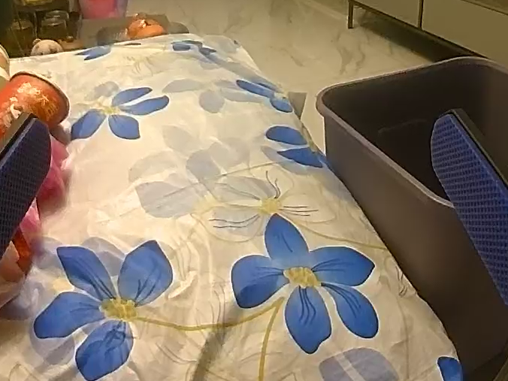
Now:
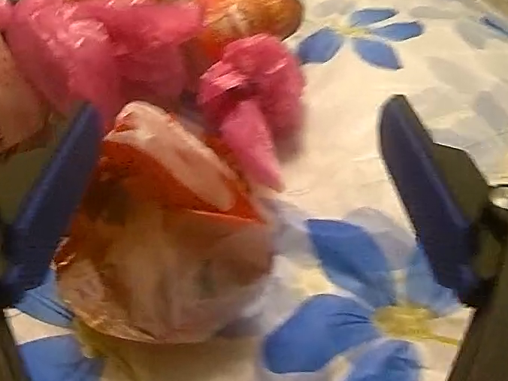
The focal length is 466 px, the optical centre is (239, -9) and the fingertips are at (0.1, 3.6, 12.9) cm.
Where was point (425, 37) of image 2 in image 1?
[168, 109]
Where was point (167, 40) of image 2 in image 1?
out of view
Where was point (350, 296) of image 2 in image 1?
[84, 293]
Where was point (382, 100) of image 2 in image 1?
[119, 164]
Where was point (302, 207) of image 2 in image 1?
[58, 239]
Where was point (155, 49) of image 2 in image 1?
out of view
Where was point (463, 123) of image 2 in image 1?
[174, 176]
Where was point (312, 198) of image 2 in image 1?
[68, 232]
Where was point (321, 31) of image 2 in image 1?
[89, 112]
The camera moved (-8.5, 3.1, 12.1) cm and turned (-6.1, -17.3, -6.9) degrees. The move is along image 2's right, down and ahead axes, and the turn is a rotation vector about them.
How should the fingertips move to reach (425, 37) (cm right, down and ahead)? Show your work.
Match in image 1: (168, 109)
Lens distortion: too large to triangulate
Depth ~ 33.0 cm
Right of the camera ~ 14.0 cm
Down from the camera ~ 3.4 cm
From the fingertips = (right, down, depth) - fingertips = (14.0, 3.4, 33.0) - (0.1, 3.6, 12.9) = (13.9, -0.2, 20.1) cm
Would the fingertips close on that exact spot? no
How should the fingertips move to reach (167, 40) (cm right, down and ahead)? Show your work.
Match in image 1: out of view, so can't triangulate
Depth ~ 21.4 cm
Right of the camera = (x - centre x) * depth / focal length = (167 - 239) * 21.4 / 466 = -3.3 cm
Down from the camera = (y - centre y) * depth / focal length = (40 - (-9)) * 21.4 / 466 = 2.3 cm
From the fingertips = (right, down, depth) - fingertips = (-3.3, 2.3, 21.4) - (0.1, 3.6, 12.9) = (-3.4, -1.3, 8.5) cm
Would the fingertips close on that exact spot? no
